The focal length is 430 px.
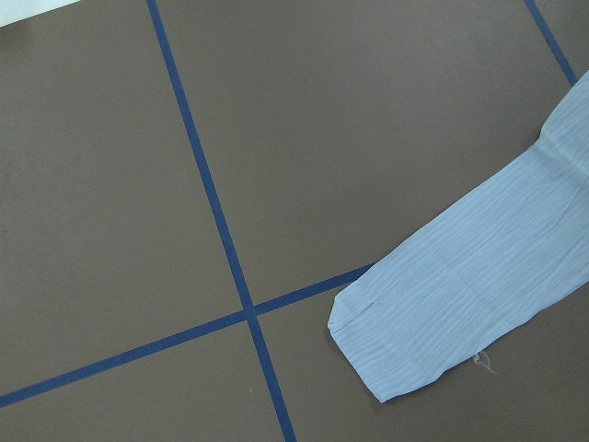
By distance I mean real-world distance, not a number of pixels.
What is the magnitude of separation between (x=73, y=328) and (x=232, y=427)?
17.7cm

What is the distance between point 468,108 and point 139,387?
1.403 feet

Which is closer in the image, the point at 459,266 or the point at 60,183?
the point at 459,266

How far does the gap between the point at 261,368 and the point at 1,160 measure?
0.345 meters

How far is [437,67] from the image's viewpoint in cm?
46.0

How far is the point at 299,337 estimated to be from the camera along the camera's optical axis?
1.318 feet

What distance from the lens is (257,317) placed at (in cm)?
40.6

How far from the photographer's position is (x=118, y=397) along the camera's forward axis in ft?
1.289

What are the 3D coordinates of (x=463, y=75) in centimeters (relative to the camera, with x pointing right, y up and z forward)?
(18.0, 15.8, 45.7)

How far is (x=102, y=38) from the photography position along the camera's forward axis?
0.475 metres

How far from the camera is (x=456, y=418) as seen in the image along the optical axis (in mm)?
383

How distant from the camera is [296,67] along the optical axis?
46.3 cm

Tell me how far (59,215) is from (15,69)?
181 millimetres

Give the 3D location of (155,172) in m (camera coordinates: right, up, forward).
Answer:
(-0.143, 0.052, 0.440)

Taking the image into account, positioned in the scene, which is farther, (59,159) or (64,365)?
(59,159)

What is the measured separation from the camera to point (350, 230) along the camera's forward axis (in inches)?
16.65

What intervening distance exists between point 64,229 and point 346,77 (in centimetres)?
33.0

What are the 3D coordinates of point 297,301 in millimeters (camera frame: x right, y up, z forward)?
(3, -75, 409)

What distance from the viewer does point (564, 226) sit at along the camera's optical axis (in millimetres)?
417

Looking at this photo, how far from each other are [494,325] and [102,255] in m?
0.381

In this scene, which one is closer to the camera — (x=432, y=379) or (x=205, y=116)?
(x=432, y=379)
